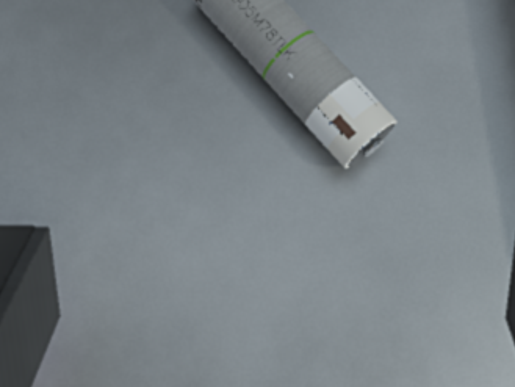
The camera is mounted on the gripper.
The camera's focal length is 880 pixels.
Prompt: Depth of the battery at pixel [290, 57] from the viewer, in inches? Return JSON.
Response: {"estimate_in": 8.8}

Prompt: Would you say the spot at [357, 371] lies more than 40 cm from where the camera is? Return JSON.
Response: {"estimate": false}

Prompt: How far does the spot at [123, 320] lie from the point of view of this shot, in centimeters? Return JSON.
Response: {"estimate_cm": 22.4}

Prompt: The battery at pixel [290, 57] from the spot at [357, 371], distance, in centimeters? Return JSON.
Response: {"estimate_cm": 8.1}

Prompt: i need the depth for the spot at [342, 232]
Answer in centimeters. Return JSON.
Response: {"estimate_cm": 23.1}

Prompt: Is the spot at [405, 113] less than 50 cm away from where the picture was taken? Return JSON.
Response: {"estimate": true}

